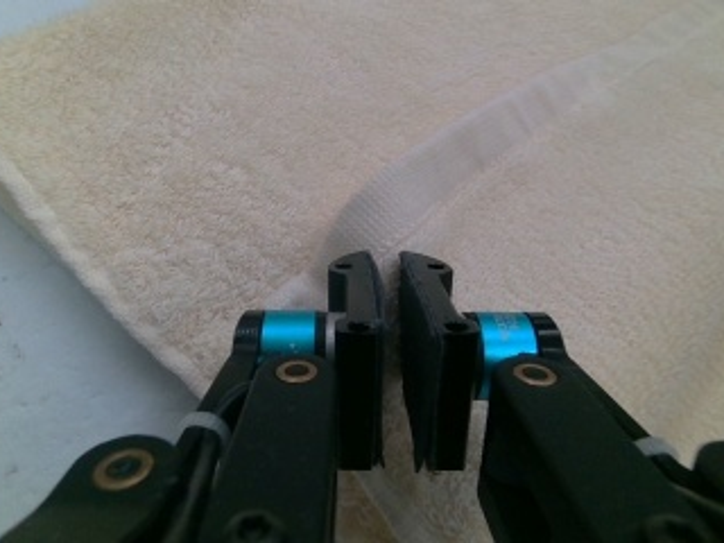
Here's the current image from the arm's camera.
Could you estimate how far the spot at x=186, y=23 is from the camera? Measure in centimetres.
16.8 cm
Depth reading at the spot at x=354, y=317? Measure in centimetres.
8.2 cm
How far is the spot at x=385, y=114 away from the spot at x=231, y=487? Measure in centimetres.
14.1 cm
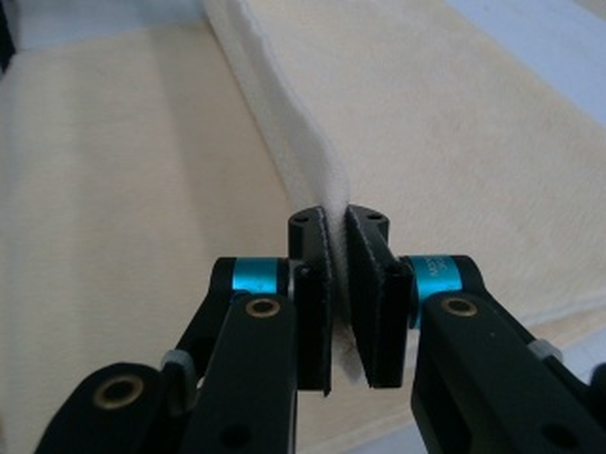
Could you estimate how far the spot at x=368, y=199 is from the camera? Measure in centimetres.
24.9 cm
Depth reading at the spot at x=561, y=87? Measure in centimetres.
32.5 cm
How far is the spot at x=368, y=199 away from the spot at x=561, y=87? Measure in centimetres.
20.2 cm
